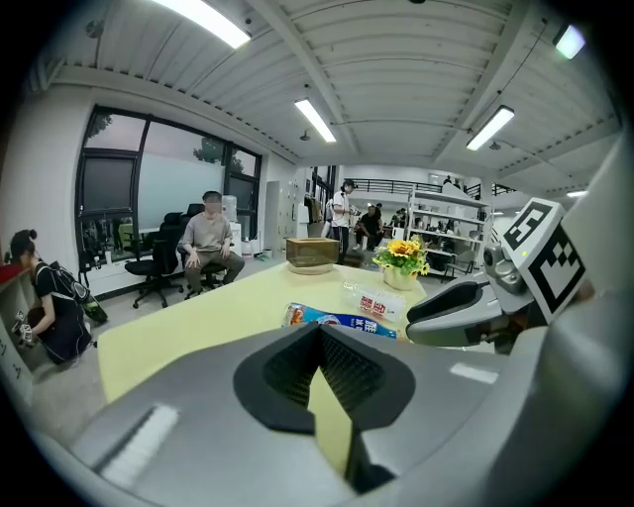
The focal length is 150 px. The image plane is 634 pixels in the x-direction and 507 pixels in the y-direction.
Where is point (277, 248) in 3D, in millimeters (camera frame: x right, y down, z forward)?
(-889, -50, 3546)

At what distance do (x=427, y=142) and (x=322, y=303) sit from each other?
150.96 inches

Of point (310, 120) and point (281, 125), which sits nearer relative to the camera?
point (310, 120)

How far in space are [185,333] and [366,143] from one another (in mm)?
4057

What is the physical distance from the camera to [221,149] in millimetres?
2469

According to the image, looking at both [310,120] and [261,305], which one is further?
[310,120]

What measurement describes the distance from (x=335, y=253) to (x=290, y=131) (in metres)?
3.408

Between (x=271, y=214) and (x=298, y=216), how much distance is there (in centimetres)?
90.7

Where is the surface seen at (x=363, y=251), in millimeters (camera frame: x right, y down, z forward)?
(1335, 24, 4021)

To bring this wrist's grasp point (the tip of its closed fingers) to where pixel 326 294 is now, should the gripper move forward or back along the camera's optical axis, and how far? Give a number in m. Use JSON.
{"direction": "forward", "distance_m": 0.321}

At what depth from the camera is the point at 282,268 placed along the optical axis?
609mm

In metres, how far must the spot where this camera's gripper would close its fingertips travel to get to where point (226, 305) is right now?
0.317

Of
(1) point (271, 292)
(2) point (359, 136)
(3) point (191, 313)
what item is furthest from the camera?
(2) point (359, 136)

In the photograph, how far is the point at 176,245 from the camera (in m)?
1.527

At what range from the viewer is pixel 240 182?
3.084m

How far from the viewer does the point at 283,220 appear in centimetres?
359.5

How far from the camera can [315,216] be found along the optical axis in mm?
5261

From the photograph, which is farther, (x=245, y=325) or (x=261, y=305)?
(x=261, y=305)

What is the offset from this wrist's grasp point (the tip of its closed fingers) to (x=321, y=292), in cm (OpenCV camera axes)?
(1.2, 7.5, 33.0)

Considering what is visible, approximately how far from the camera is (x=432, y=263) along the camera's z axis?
2.936 metres

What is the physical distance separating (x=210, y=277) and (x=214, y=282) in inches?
3.95

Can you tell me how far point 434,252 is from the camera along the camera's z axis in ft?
8.806

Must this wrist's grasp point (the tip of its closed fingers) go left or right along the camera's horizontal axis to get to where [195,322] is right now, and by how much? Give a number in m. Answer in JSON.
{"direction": "left", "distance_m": 0.252}

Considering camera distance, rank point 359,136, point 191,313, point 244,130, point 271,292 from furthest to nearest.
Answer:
point 359,136
point 244,130
point 271,292
point 191,313

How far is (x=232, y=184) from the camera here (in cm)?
291.3

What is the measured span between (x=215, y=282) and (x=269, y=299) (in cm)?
184.6

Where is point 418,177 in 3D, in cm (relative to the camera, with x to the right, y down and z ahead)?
(403.7, -282.4, 480.2)
